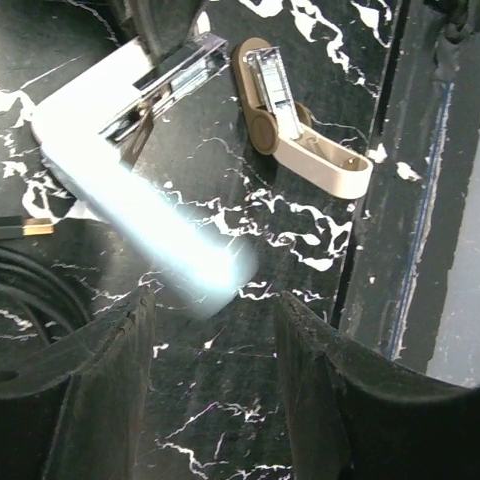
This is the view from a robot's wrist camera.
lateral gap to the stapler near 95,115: left: 5.1 cm
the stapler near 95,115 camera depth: 18.6 cm
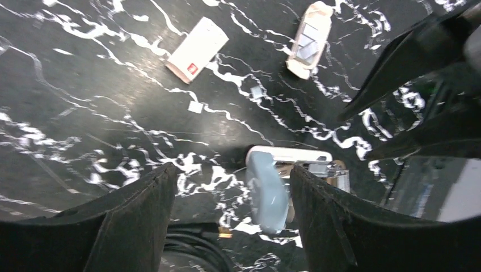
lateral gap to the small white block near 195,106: left: 3.7 cm
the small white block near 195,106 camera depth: 23.9 cm
